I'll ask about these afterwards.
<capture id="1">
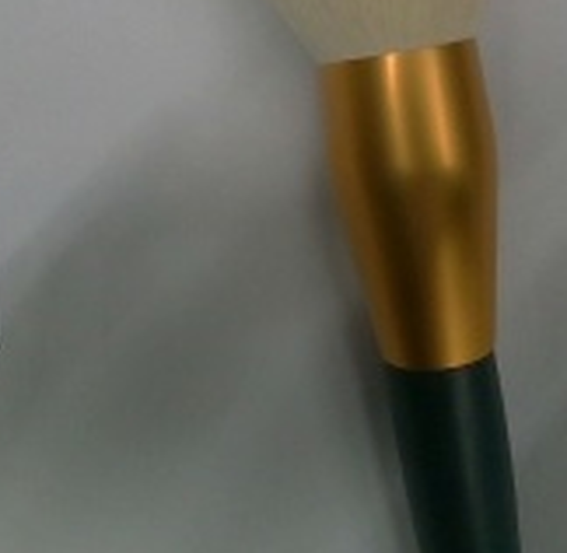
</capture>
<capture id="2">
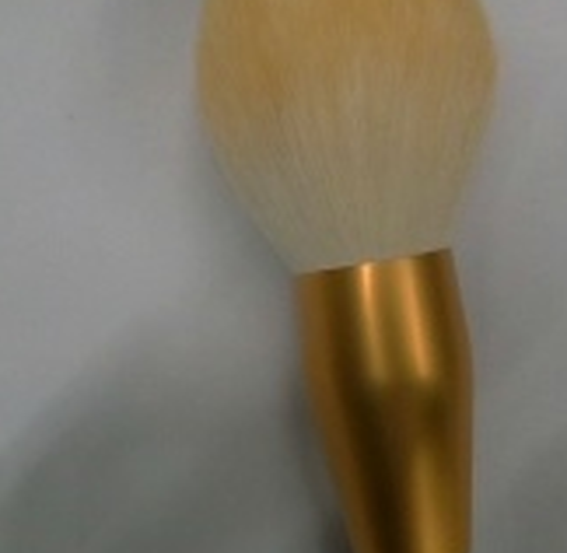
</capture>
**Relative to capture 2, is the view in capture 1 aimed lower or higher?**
lower

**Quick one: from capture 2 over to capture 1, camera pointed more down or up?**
down

